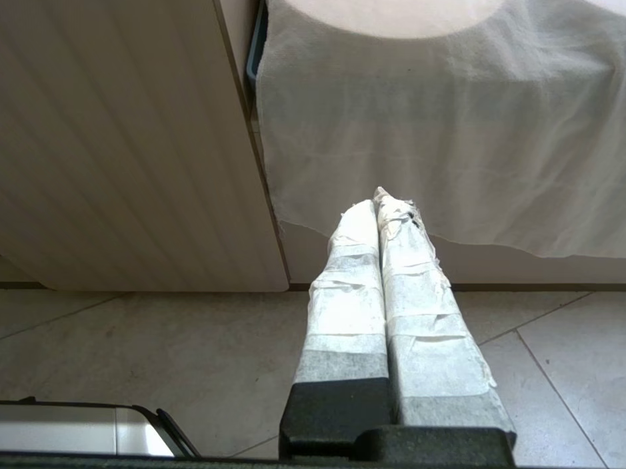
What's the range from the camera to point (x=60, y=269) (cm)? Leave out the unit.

67.4

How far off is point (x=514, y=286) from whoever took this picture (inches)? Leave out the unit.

27.6

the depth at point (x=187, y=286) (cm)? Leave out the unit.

71.0

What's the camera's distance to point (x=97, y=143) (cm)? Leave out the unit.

42.9

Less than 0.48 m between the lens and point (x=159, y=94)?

Yes

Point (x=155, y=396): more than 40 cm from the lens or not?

Yes

